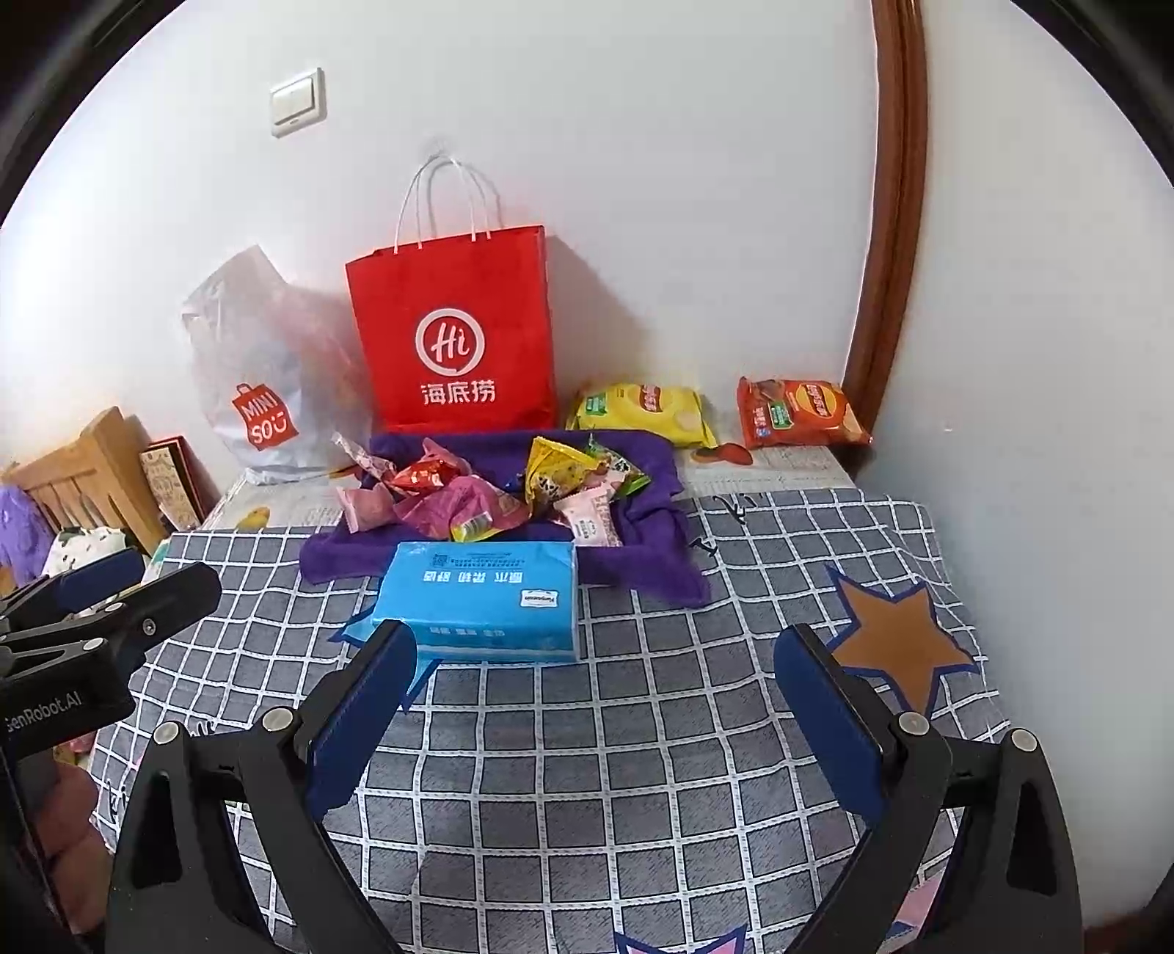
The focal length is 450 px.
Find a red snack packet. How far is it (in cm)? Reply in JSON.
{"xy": [780, 412], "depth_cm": 57.7}
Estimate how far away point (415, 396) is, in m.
0.522
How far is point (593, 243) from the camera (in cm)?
50.7
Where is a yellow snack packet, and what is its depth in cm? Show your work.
Pixel: (670, 412)
Edges: (580, 401), (704, 420)
Size in the image = sqrt((704 - 580)^2 + (420 - 401)^2) = 125 px
Actual size: about 16.4 cm
Distance from the camera = focal length * actual size / size in the image = 450 * 16.4 / 125 = 59.0 cm
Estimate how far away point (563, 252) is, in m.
0.514
